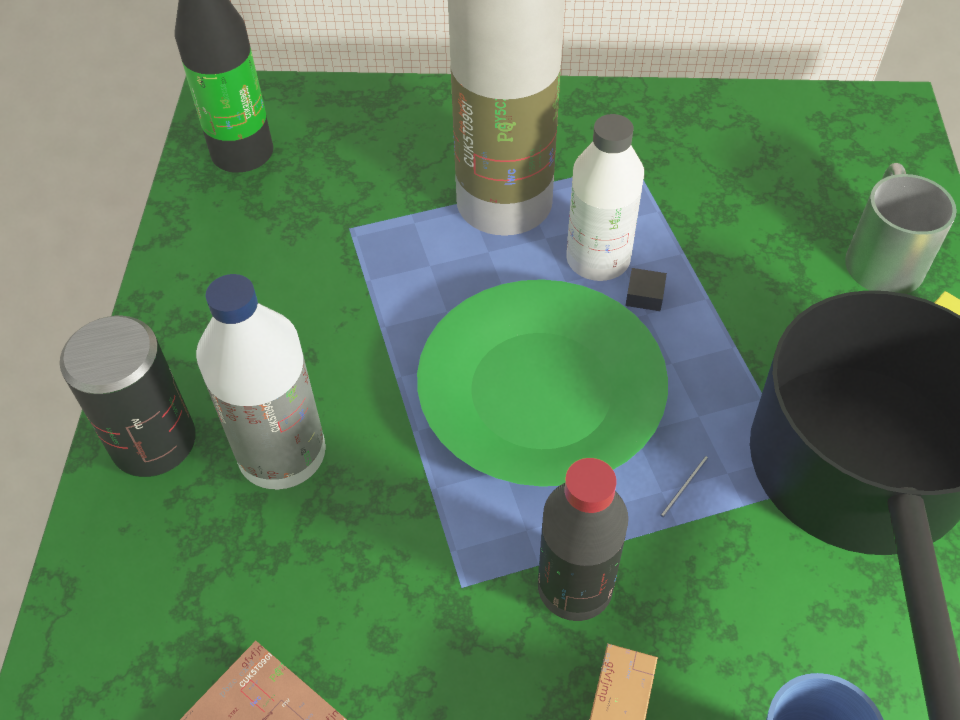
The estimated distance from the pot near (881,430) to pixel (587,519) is 30.8 centimetres.
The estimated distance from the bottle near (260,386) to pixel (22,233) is 152.1 centimetres.
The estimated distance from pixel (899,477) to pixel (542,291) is 31.2 centimetres.
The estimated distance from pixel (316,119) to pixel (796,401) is 53.0 centimetres.
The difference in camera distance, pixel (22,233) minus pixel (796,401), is 116.9 centimetres.
